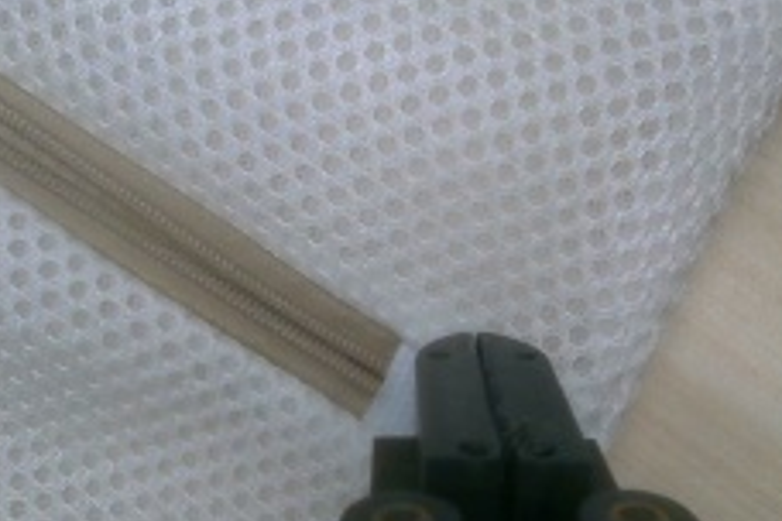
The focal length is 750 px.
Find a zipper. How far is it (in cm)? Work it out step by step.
Pixel: (128, 214)
Edges: (14, 189), (61, 118)
Size in the image = sqrt((61 - 14)^2 + (189 - 118)^2) = 85 px
True size ≈ 1.2 cm
Depth = focal length * true size / size in the image = 750 * 1.2 / 85 = 10.6 cm
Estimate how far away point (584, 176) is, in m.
0.09
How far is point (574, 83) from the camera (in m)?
0.11
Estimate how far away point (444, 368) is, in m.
0.09
